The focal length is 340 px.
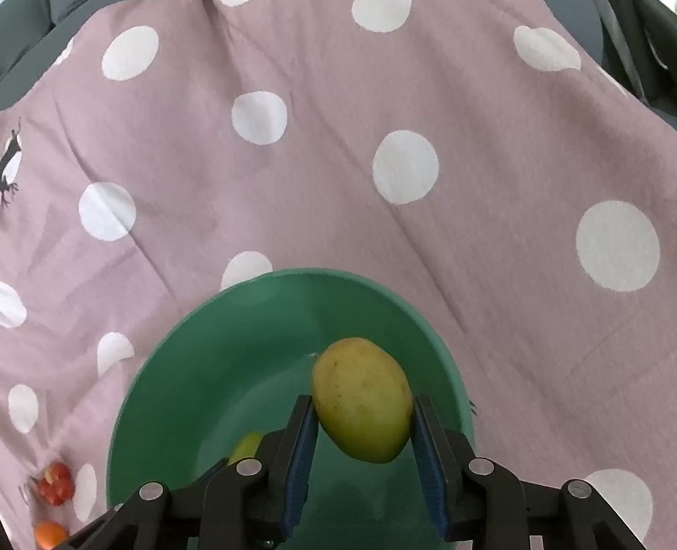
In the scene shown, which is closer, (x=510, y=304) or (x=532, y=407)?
(x=532, y=407)

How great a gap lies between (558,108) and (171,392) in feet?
1.210

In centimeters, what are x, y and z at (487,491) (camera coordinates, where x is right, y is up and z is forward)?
(3.4, -4.9, 6.0)

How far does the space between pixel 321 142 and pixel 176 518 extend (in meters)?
0.339

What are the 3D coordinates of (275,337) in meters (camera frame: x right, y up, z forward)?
(-0.044, -0.043, 0.227)

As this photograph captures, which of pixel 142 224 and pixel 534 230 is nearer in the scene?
pixel 534 230

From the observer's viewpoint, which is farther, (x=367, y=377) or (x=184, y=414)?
(x=184, y=414)

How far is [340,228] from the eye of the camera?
0.328m

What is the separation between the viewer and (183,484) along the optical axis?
0.186 meters

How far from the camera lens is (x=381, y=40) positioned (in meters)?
0.278

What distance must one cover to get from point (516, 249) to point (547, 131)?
10.6 cm

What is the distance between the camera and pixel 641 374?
14.8cm

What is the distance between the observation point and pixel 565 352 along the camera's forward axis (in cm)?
19.0

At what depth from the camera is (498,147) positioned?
0.798ft

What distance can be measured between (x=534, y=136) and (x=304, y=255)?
24.3 cm

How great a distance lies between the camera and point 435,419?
0.095 m

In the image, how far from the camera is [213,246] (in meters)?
0.363

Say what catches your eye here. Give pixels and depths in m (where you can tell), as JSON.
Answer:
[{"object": "larger yellow-green fruit", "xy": [363, 402], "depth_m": 0.098}, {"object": "green bowl", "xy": [175, 380], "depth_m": 0.205}, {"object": "green fruit", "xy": [247, 445]}]
